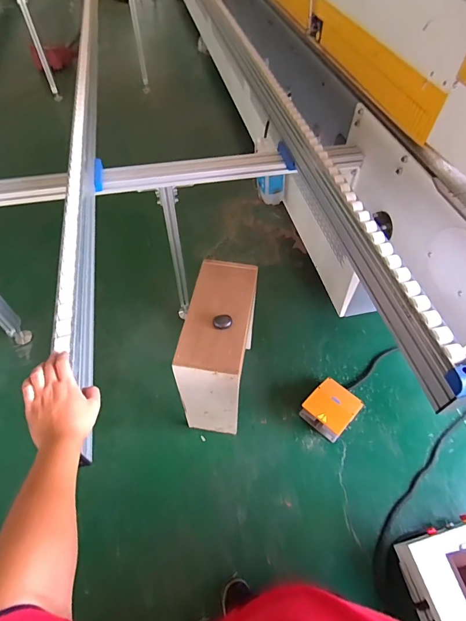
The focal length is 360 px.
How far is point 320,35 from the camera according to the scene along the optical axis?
162.8 centimetres

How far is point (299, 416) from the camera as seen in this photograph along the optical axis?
164.6 cm

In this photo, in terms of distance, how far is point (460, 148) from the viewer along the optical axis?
38.10 inches

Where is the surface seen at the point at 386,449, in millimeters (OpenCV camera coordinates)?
(678, 617, 1588)

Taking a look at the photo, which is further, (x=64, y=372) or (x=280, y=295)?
(x=280, y=295)

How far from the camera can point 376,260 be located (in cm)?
84.6

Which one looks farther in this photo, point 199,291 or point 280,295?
point 280,295

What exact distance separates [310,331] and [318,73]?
1.273 meters

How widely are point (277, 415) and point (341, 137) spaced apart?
4.175ft

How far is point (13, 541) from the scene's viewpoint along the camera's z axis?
1.179 feet

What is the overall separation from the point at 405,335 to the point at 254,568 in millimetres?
1055

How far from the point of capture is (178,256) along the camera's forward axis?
1563 mm

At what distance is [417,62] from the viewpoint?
3.482 feet

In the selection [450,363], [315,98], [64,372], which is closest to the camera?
[64,372]

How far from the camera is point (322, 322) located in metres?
2.042

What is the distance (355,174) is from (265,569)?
1543 millimetres

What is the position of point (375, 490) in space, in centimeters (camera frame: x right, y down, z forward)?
(59.3, 74.7, 148.9)

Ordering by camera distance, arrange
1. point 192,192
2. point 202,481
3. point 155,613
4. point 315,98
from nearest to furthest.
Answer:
point 155,613 < point 202,481 < point 315,98 < point 192,192

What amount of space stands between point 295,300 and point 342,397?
0.640 metres

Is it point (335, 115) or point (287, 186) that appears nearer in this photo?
point (335, 115)

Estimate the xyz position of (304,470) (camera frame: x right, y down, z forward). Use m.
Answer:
(0.303, 0.679, 1.520)

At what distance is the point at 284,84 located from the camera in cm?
221.4

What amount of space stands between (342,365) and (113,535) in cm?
127.2
